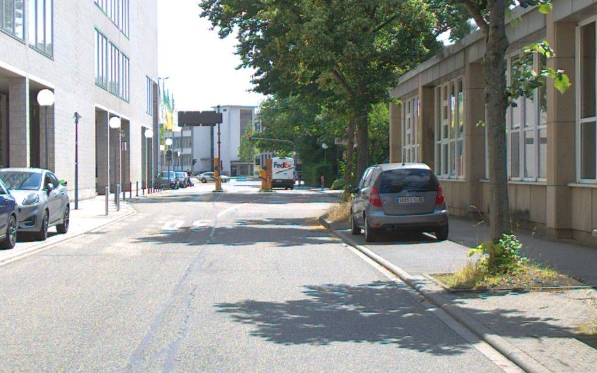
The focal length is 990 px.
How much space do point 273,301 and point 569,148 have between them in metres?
10.6

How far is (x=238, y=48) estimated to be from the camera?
65.1 metres

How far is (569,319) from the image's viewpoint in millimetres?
10007

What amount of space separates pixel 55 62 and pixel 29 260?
86.5ft

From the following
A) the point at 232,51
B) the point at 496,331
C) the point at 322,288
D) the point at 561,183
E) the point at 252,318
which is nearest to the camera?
the point at 496,331

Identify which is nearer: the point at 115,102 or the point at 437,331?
the point at 437,331

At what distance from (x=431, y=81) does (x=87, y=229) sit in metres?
13.3

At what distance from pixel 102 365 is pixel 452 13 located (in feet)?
31.2

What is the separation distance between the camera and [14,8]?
34958 millimetres

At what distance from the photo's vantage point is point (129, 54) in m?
69.1

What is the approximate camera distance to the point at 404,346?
8724 millimetres

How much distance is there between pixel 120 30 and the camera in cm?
6533

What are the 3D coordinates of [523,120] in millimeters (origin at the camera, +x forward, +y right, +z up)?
(24327, 5479, 1535)

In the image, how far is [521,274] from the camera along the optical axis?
12678mm

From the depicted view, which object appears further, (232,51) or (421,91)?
(232,51)

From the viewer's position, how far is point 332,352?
27.7 feet

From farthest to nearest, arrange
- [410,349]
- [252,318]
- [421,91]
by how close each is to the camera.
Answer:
[421,91] > [252,318] > [410,349]

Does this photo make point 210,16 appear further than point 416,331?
Yes

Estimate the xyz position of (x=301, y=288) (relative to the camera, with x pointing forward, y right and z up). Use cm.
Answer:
(1296, 4, -127)

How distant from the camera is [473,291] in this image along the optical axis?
39.9 ft

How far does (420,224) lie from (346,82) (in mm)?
7922

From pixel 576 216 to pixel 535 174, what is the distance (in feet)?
10.2

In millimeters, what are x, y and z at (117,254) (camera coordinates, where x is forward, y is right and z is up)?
(18097, -3336, -1192)
